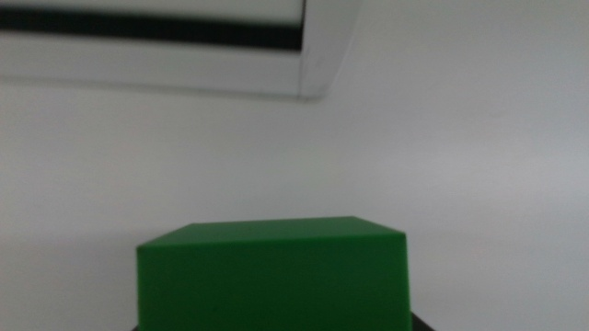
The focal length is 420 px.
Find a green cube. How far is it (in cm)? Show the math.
Pixel: (309, 274)
Endpoints: (138, 273), (407, 273)
Apparent size = 407 − 138 = 269 px
Actual size ≈ 6.9 cm
Distance = focal length × actual size / apparent size = 420 × 6.9 / 269 = 10.8 cm
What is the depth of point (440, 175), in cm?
17.0
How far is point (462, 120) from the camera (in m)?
0.170
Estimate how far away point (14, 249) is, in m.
0.170
